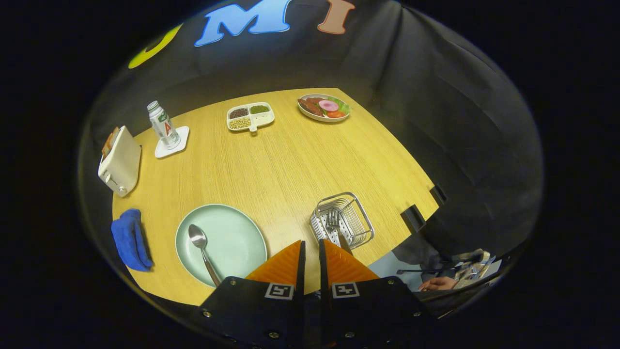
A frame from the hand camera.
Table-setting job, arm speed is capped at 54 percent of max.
Please estimate how far the green plate at 232,228 lies from the spoon at 202,246. (in cm) -> About 8.6 centimeters.
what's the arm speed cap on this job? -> 54 percent of max
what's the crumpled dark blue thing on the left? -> a folded cloth or towel
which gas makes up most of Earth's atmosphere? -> nitrogen
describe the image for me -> A fisheye view over a gripper with orange fingers shows a table with a pale green plate and spoon, a wire basket of cutlery, a blue cloth, a bottle, a white toaster-like item and two dishes of food against dark drapes.
The spot at pixel 333,116 is how far from the camera? (in cm) -> About 55.7 centimeters.
Estimate depth: the green plate at 232,228. (in cm) -> About 26.5 centimeters.
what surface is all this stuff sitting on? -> It's all on a light wood-coloured table.
